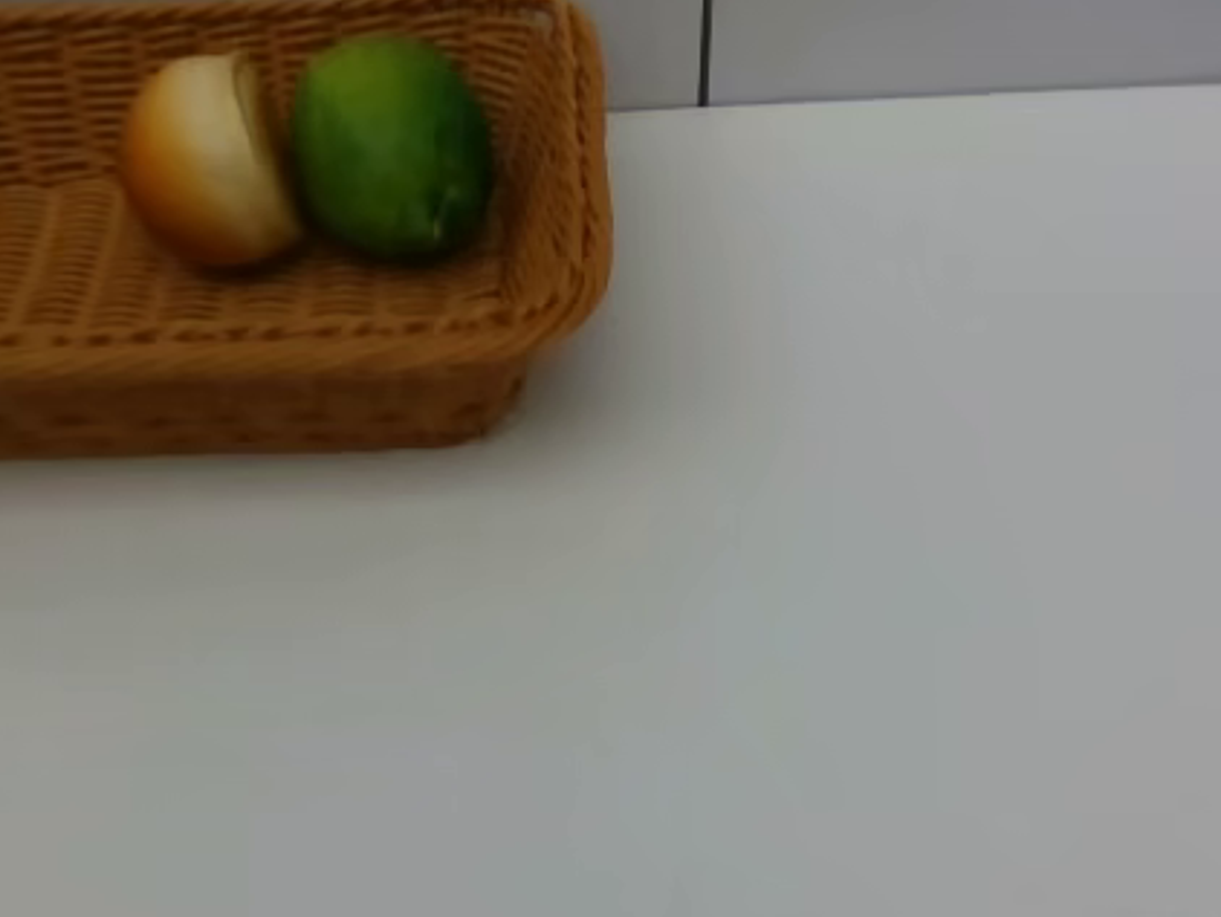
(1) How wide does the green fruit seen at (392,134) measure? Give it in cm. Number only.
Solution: 6.1
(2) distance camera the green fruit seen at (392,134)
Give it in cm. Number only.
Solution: 52.2
